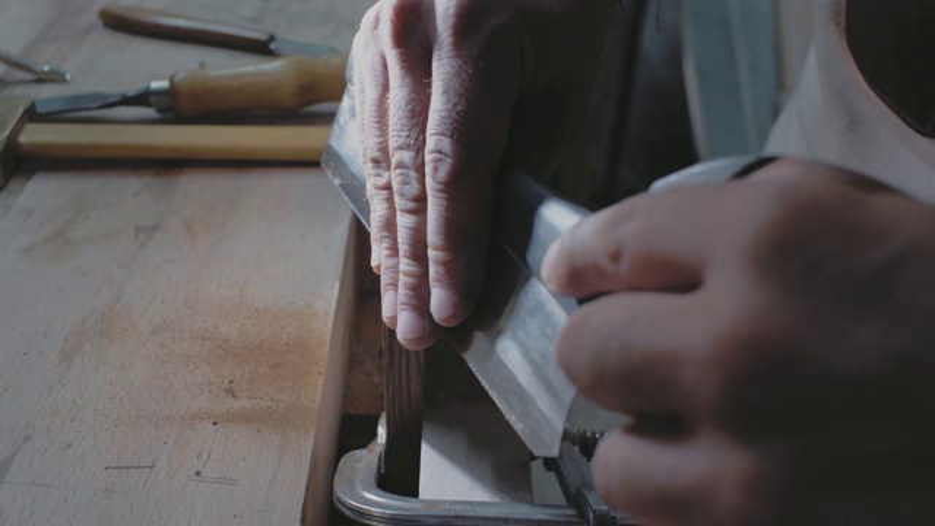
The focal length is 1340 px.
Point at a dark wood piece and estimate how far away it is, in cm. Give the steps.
Location: (402, 415)
Edges: (395, 332), (403, 496)
Size in the image = √((403 − 395)² + (496 − 332)²) = 164 px
Physical size ≈ 9.1 cm
Distance from the camera = focal length × physical size / size in the image = 1340 × 9.1 / 164 = 74.4 cm
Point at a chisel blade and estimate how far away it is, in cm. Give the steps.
Location: (84, 103)
Edges: (35, 107), (145, 104)
Size in the image = √((145 − 35)² + (107 − 104)²) = 110 px
Physical size ≈ 8.1 cm
Distance from the camera = focal length × physical size / size in the image = 1340 × 8.1 / 110 = 98.7 cm
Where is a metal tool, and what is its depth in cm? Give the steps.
Location: (509, 291)
Edges: (351, 89), (590, 428)
Size in the image = √((590 − 351)² + (428 − 89)²) = 415 px
Physical size ≈ 18.9 cm
Distance from the camera = focal length × physical size / size in the image = 1340 × 18.9 / 415 = 61.0 cm
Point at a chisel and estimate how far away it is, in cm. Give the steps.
Location: (222, 91)
Edges: (35, 108), (342, 79)
Size in the image = √((342 − 35)² + (108 − 79)²) = 308 px
Physical size ≈ 22.7 cm
Distance from the camera = focal length × physical size / size in the image = 1340 × 22.7 / 308 = 98.8 cm
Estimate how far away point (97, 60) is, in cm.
108.1
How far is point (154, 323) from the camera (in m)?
0.806
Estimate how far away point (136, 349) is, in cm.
78.6
